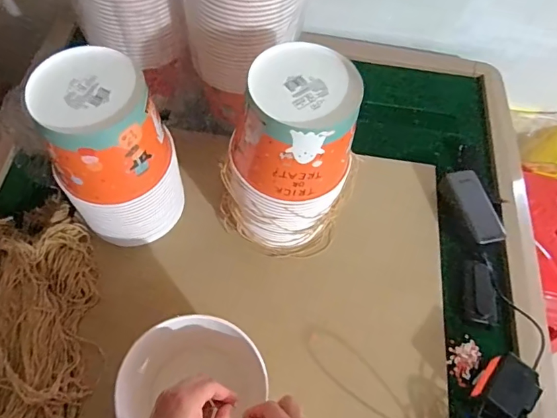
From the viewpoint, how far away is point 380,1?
3.031 feet

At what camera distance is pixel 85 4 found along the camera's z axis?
0.599 metres

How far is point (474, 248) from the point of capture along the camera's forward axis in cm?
71.3

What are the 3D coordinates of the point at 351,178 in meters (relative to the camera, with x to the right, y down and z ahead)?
(0.102, -0.043, 0.635)

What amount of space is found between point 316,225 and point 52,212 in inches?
16.01

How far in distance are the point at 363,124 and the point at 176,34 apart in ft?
1.234

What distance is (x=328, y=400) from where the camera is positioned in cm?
62.9

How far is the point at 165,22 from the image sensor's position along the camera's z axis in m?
0.644

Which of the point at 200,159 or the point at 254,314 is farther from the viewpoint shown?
the point at 200,159

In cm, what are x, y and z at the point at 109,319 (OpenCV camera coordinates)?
(-24.7, 16.1, 63.8)

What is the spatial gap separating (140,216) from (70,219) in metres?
0.138

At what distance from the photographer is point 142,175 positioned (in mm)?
562

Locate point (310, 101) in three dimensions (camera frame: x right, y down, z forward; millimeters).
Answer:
(36, -121, 502)

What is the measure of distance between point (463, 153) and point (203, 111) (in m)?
0.477

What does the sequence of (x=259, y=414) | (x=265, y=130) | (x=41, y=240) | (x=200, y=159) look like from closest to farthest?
(x=259, y=414)
(x=265, y=130)
(x=41, y=240)
(x=200, y=159)

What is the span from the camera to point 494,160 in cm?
82.9

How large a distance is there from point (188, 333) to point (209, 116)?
0.360m

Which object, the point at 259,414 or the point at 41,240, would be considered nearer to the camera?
the point at 259,414

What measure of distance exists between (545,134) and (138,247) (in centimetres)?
110.0

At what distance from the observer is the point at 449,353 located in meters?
0.672

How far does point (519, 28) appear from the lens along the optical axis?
925 mm

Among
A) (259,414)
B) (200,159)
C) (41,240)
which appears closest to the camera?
(259,414)

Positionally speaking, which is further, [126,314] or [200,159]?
[200,159]
